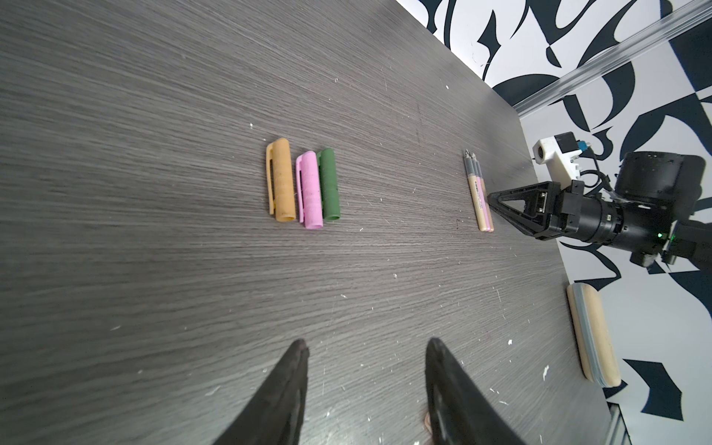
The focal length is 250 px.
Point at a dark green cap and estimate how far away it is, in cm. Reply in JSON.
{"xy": [325, 156], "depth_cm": 20.9}
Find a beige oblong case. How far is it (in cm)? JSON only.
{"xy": [599, 363], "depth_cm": 46.7}
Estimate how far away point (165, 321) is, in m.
0.127
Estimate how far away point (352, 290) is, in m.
0.203
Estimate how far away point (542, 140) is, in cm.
37.6
